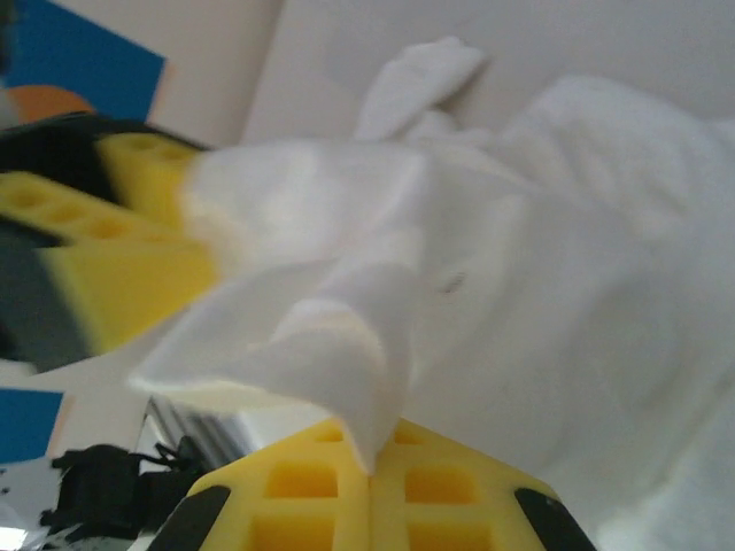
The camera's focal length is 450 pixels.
Distance of the surface at [391, 106] from the lens? Answer in a sentence.

Seen from the camera, the surface at [391, 106] lies at a depth of 33.4 centimeters.

How much further from the lens than the surface at [726, 246] is the surface at [659, 156]? Answer in a sentence.

The front-to-back separation from the surface at [726, 246] back to the surface at [659, 156] is 2.4 centimeters.

Depth estimate for the surface at [616, 206], please. Answer in a sentence.

The camera sees the surface at [616, 206] at a depth of 19.4 centimeters.

I want to know how far the surface at [659, 156] is from the surface at [126, 383]. Answer in a sentence.

In the real scene, the surface at [659, 156] and the surface at [126, 383] are separated by 77.9 centimeters, point to point.

Can you tell how far the surface at [376, 86] is from the camera? Answer in a sentence.

The surface at [376, 86] has a depth from the camera of 36.6 centimeters.

I want to know how far the surface at [230, 232] is from the camera. Answer in a sentence.

The scene depth at the surface at [230, 232] is 12.5 centimeters.

The surface at [126, 383] — depth? Answer in a sentence.

Seen from the camera, the surface at [126, 383] lies at a depth of 72.7 centimeters.

What's the straight distance from the surface at [726, 246] over to the surface at [391, 106]? Answer in a sentence.

The actual distance between the surface at [726, 246] and the surface at [391, 106] is close to 24.0 centimeters.

